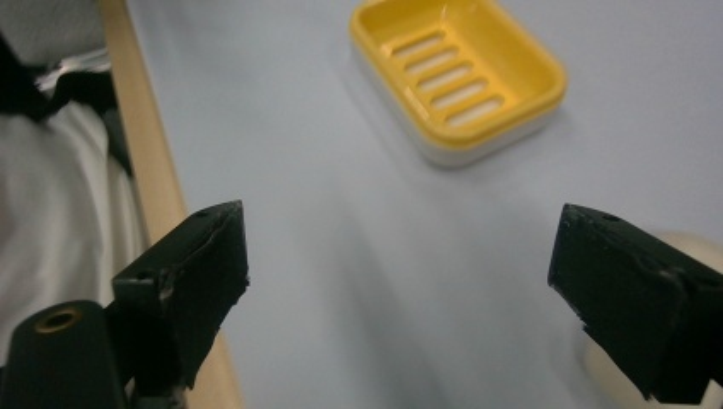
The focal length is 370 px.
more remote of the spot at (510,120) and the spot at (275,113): spot at (275,113)
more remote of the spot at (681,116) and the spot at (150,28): spot at (150,28)
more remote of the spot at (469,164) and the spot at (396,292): spot at (469,164)
